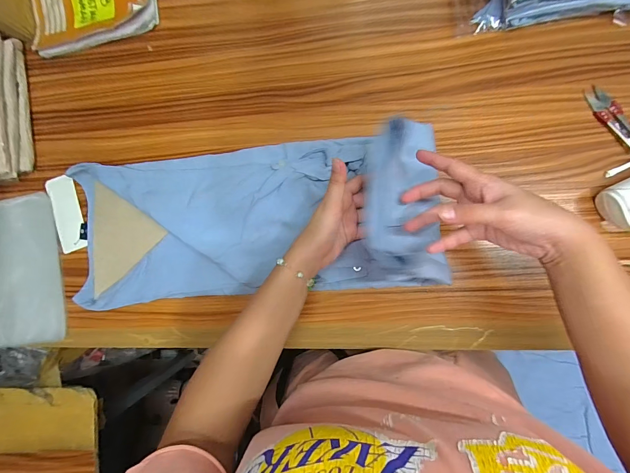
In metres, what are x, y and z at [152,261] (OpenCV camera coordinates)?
(-0.234, 0.036, 0.455)

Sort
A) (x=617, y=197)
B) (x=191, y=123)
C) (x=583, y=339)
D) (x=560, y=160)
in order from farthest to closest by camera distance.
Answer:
(x=191, y=123)
(x=560, y=160)
(x=617, y=197)
(x=583, y=339)

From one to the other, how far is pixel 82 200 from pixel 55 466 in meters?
0.413

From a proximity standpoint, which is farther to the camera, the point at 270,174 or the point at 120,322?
the point at 120,322

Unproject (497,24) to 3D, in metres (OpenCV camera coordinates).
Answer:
(0.239, -0.278, 0.412)

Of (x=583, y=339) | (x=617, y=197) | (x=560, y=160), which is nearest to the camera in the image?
(x=583, y=339)

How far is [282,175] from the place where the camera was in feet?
1.393

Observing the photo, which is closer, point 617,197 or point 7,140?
point 617,197

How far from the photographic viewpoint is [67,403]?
1.607ft

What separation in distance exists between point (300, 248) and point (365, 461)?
0.657ft

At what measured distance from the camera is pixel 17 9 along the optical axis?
48.7 cm

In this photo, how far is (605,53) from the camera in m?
0.400

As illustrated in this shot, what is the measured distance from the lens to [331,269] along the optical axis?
42.2 centimetres

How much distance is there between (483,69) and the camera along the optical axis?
0.424 m

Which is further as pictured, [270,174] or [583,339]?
[270,174]

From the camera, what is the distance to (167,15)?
49.4cm

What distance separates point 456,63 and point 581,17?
162 millimetres

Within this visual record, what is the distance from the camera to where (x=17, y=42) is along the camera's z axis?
1.646 ft

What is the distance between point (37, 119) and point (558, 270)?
0.743 m

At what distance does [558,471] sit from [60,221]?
636 millimetres

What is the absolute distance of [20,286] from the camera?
51.0 cm

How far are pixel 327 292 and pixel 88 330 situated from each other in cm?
37.5

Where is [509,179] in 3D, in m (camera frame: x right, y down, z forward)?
(0.258, -0.076, 0.418)
